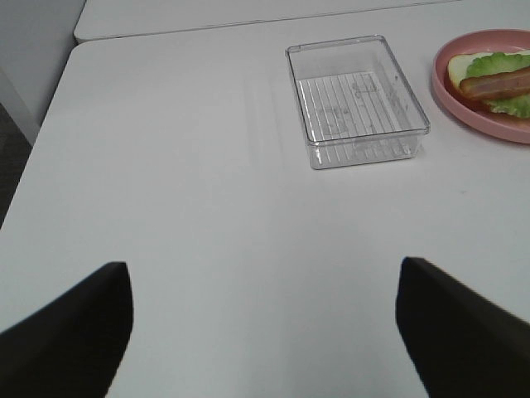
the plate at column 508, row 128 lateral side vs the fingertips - right
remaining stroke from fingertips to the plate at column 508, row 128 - 0.347 m
